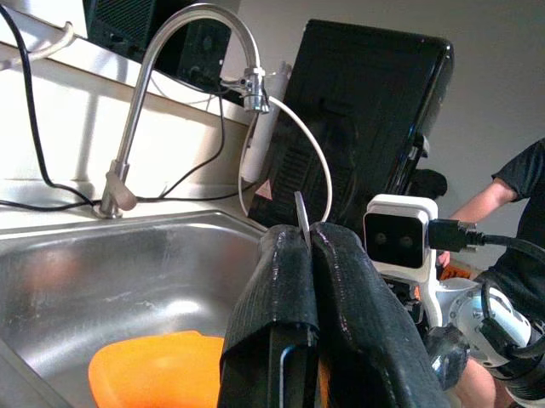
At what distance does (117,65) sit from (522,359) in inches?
22.53

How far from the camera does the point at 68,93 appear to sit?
1.528 feet

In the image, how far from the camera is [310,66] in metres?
0.654

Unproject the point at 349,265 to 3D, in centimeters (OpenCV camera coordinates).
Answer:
(1.6, 1.2, 7.0)

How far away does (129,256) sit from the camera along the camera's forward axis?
530 millimetres

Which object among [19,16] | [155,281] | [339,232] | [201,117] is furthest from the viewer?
[201,117]

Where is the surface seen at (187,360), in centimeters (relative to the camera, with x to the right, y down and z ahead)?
(-11.7, 21.1, 46.4)

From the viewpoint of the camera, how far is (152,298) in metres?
0.597

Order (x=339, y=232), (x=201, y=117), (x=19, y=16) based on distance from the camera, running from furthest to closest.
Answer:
(x=201, y=117)
(x=19, y=16)
(x=339, y=232)

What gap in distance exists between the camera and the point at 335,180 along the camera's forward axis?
0.652 meters

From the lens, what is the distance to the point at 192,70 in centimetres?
65.9

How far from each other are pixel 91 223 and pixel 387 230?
0.423 meters

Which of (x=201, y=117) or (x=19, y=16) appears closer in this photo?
(x=19, y=16)

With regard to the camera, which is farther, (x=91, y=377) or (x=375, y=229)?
(x=91, y=377)

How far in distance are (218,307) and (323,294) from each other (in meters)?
0.644

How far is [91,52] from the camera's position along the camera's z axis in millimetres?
433

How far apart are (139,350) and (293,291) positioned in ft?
1.498

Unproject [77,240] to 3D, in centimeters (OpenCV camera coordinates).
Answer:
(-25.8, 4.5, 44.4)

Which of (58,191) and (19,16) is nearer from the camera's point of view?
(19,16)

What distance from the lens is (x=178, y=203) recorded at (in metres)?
0.709

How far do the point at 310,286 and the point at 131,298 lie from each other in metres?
0.563

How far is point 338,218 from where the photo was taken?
2.160 ft

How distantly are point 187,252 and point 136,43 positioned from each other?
0.377 metres
